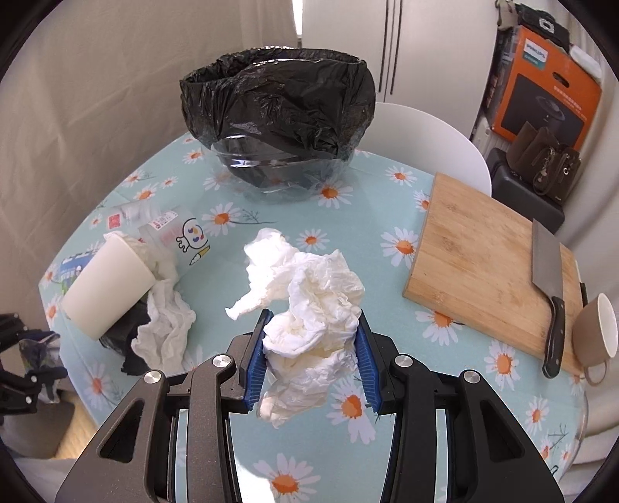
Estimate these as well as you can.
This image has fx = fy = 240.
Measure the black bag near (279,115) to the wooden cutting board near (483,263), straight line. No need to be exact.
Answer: 286 millimeters
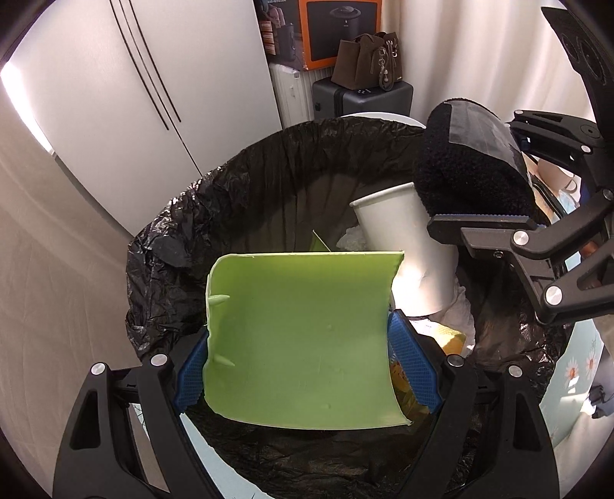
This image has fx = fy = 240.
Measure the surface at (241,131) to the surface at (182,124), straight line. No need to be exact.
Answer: 315 millimeters
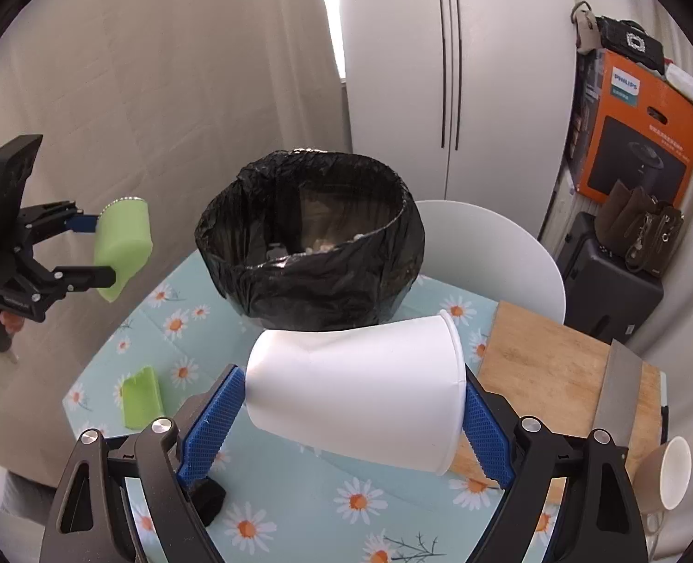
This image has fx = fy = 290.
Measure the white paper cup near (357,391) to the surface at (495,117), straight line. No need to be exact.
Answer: 1220 millimeters
